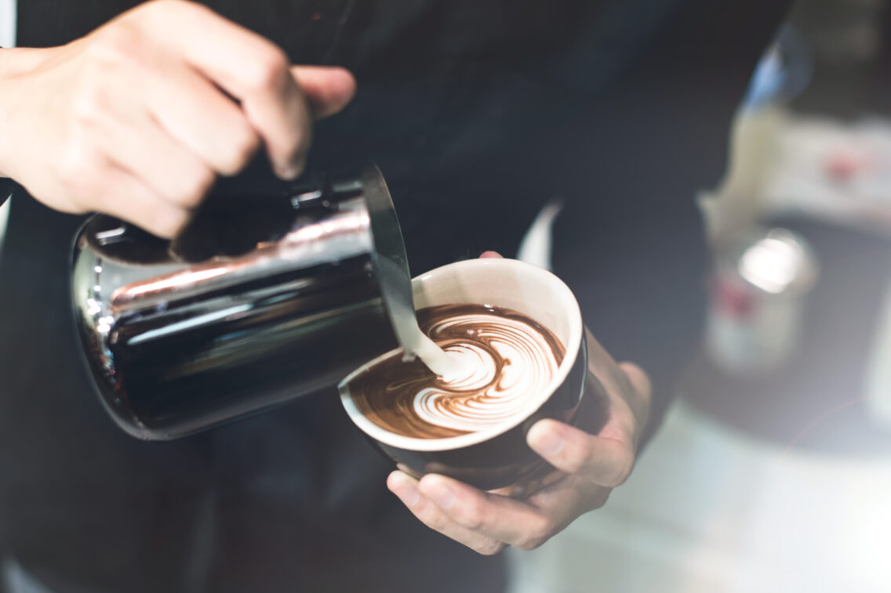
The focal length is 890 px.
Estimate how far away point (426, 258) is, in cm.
33.7
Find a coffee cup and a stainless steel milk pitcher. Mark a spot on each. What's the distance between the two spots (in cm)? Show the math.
Coffee cup: at (508, 435), depth ≈ 30.4 cm
Stainless steel milk pitcher: at (241, 305), depth ≈ 30.7 cm
Gap in the image plane ≈ 10.2 cm
Depth gap = 30.7 - 30.4 = 0.3 cm
Total distance = √(gap in the image plane² + depth gap²) = √(10.2² + 0.3²) = 10.2 cm
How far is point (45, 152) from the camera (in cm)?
32.0
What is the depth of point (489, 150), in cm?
45.7
